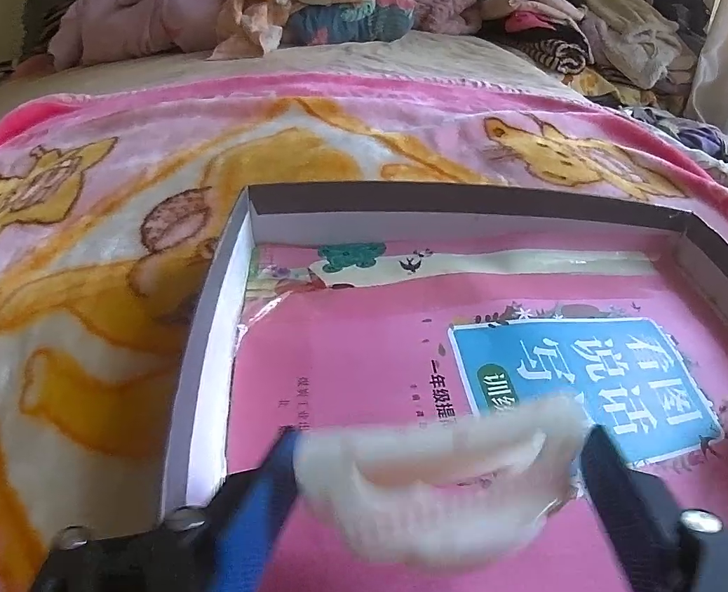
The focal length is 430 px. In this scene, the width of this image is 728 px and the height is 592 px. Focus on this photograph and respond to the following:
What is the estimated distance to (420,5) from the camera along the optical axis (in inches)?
49.08

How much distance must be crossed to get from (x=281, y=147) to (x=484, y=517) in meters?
0.331

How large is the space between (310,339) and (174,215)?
0.149m

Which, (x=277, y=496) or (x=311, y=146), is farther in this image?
(x=311, y=146)

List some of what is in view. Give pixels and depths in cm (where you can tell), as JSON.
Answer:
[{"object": "clip", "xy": [442, 496]}, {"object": "box", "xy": [210, 327], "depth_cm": 15.0}]

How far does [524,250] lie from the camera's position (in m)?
0.242

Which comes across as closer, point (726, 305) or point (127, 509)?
point (127, 509)

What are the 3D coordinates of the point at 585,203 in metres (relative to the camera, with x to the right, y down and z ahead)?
(0.136, -0.060, 0.241)

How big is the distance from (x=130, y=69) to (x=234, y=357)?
100.1 cm

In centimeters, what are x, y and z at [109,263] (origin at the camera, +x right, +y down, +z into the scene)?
(-15.3, -2.1, 22.5)

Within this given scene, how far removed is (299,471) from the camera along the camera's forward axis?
97 mm

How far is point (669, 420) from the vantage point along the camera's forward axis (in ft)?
0.492

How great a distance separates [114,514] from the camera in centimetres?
12.0

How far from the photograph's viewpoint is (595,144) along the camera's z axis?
450 millimetres

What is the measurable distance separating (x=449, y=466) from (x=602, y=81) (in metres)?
1.617

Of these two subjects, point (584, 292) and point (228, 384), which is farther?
point (584, 292)

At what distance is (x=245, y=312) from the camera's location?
197 mm

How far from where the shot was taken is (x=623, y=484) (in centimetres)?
7.4
